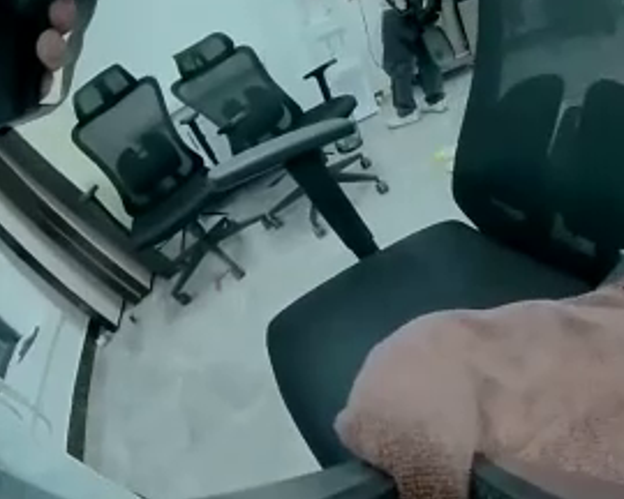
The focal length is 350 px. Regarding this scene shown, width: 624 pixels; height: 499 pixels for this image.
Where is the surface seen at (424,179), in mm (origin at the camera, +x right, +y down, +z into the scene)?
(607, -409, 1899)

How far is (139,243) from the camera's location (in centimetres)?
181.6

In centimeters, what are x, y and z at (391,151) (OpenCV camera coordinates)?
(51.4, -68.2, 235.2)

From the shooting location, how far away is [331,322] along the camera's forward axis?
62.2cm

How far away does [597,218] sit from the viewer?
391 millimetres

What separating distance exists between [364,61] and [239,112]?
1429 mm

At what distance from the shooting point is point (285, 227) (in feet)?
7.249

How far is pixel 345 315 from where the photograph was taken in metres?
0.618

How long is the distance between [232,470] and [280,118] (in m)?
1.861

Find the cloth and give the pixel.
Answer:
(537, 391)

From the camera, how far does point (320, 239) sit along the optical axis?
1932 mm

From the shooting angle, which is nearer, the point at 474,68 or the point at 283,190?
the point at 474,68

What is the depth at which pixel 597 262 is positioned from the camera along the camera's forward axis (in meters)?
0.402

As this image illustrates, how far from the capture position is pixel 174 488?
1237mm

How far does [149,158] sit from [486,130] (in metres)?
2.058

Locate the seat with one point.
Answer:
(419, 308)

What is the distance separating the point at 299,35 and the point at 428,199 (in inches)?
82.86

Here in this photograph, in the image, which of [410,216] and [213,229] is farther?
[213,229]
